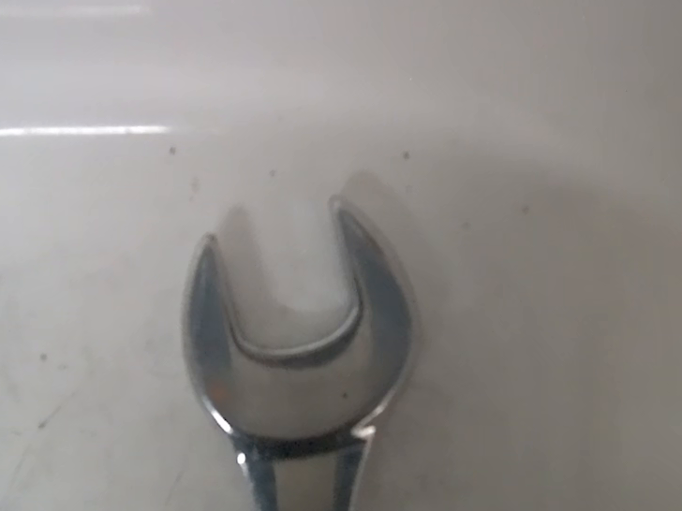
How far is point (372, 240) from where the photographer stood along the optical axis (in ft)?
0.296

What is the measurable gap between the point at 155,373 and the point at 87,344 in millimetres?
11

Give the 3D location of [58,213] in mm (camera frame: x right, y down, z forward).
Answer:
(-40, -5, 88)

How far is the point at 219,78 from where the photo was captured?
90mm

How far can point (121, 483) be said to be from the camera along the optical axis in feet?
0.287

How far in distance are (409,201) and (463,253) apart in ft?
0.033

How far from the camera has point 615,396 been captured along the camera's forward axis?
0.308ft

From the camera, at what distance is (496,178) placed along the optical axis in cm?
9.4

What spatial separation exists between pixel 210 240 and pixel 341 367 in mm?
25

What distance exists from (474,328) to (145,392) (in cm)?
4.8

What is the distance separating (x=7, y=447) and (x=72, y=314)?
0.068 ft

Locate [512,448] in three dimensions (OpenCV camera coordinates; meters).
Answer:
(0.025, 0.027, 0.092)

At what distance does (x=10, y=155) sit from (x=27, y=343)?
0.024 meters

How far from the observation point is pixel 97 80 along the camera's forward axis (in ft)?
0.292

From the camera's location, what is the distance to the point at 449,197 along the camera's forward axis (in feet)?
0.304

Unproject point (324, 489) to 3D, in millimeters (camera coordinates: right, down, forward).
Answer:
(-2, 30, 84)

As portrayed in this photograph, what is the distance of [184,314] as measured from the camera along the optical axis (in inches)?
3.47

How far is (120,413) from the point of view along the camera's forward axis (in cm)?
8.8
